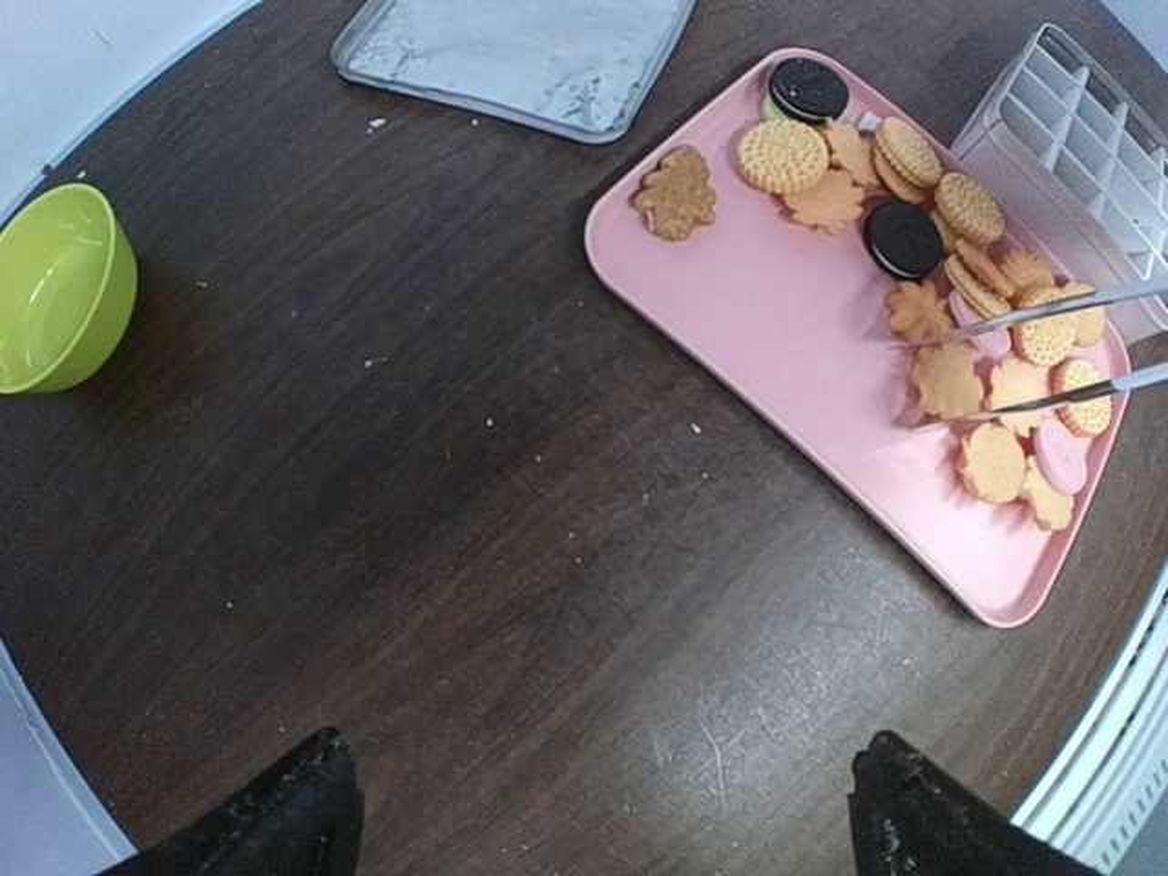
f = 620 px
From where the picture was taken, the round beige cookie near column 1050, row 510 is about 26.2cm away.
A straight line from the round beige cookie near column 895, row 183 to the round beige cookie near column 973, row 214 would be 5.0cm long.
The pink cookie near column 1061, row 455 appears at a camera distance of 27.1cm.
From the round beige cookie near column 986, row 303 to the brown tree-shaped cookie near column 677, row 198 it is 16.9cm.
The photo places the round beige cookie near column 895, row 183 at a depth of 28.6cm.
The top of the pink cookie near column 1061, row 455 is 2.2cm above the work surface.
